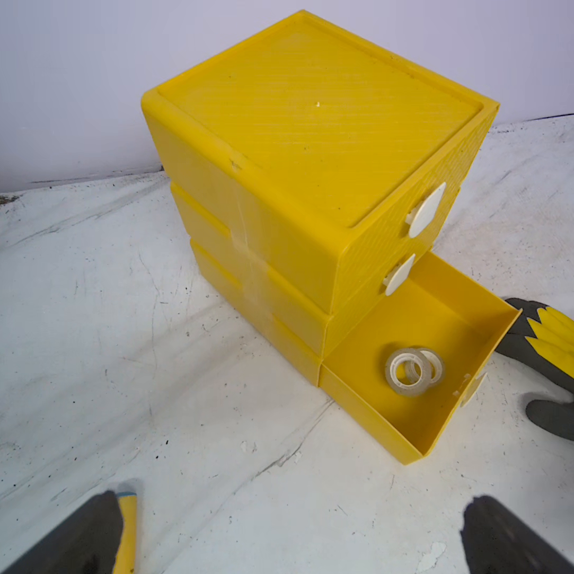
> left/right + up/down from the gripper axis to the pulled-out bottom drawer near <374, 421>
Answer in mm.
Move the gripper 73 millimeters right and 149 millimeters down.
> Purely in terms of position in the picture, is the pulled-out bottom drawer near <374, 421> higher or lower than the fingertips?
The pulled-out bottom drawer near <374, 421> is higher in the picture.
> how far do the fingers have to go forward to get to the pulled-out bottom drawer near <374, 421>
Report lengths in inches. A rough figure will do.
About 8 inches.
